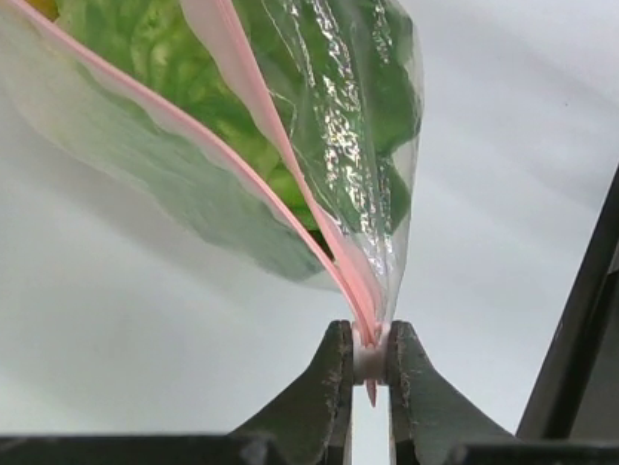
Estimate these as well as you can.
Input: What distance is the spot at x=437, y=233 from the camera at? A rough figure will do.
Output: 385 mm.
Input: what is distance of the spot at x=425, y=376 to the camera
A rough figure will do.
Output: 101 mm.
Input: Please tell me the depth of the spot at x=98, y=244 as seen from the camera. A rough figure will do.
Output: 361 mm.
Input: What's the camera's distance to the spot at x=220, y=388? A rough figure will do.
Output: 341 mm.
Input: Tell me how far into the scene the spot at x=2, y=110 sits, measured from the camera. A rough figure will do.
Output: 381 mm.
